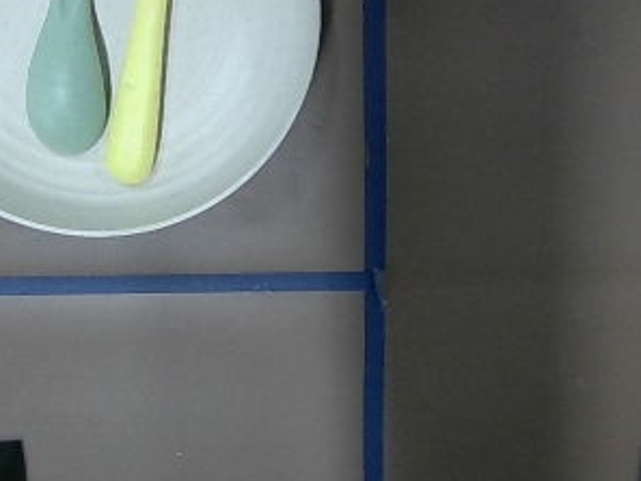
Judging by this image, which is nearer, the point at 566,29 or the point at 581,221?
the point at 566,29

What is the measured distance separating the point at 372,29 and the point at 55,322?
0.21 metres

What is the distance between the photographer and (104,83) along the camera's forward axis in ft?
1.47

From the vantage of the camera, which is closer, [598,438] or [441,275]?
[441,275]

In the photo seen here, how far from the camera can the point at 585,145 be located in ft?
1.53

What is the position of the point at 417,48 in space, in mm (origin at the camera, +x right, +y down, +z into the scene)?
(43, -86, 447)

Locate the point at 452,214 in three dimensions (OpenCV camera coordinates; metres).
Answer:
(0.061, -0.013, 0.477)

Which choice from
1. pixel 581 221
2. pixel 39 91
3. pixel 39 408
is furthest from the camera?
pixel 39 408

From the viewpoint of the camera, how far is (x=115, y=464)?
0.52m

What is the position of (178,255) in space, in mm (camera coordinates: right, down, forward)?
(-69, 7, 483)

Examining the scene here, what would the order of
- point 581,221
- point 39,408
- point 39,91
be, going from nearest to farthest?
1. point 39,91
2. point 581,221
3. point 39,408

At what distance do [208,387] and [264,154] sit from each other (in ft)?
0.45

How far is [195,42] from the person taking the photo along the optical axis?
442 millimetres

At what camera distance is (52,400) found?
0.51 m

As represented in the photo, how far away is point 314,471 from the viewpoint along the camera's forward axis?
1.731ft

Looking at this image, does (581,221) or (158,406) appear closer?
(581,221)

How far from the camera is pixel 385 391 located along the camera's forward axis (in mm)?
511

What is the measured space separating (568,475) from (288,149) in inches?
8.74

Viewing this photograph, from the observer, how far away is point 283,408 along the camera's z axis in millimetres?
514

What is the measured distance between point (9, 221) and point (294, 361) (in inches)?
6.13

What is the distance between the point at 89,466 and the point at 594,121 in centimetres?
30.4

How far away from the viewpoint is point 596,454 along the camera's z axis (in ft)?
1.73

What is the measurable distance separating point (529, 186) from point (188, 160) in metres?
0.16
